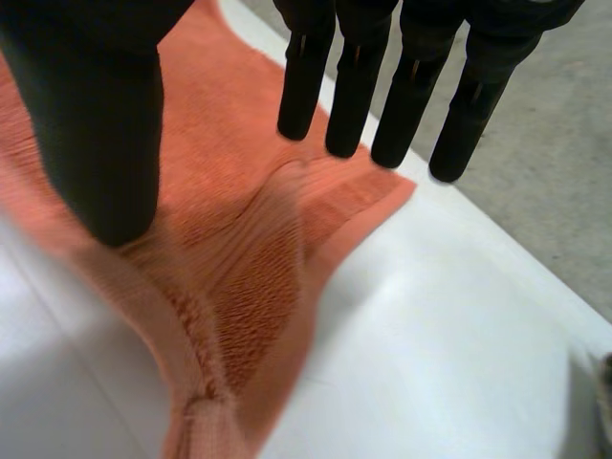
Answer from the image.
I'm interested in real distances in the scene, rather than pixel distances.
Point (x=562, y=202) and point (x=133, y=353) are 55.2 cm apart.
For point (x=558, y=181) versus point (x=133, y=353), closer to the camera is point (x=133, y=353).
The photo places point (x=446, y=321) at a depth of 24.6 cm.
Point (x=428, y=370) and point (x=446, y=321) sit about 5.4 cm from each other.
In camera coordinates, point (x=428, y=370) has a depth of 20.2 cm.
The distance between the lens and point (x=593, y=29) is 44.1 cm.
Point (x=558, y=181) and point (x=593, y=29) are 18.1 cm apart.
